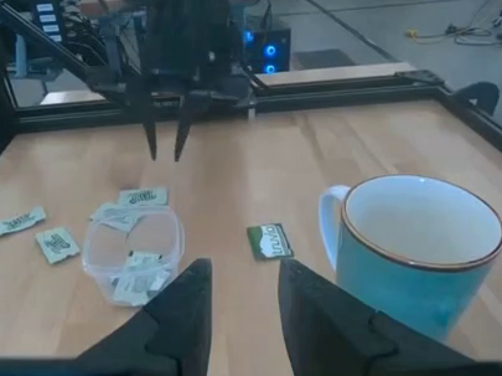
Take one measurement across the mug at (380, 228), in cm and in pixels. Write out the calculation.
Real size ≈ 13.0 cm
Opposite edges: (320, 198), (482, 281)
Size in pixels = √((482 - 320)² + (281 - 198)²) = 182 px
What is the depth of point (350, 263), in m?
0.264
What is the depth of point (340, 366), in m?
0.070
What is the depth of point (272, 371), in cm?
30.2
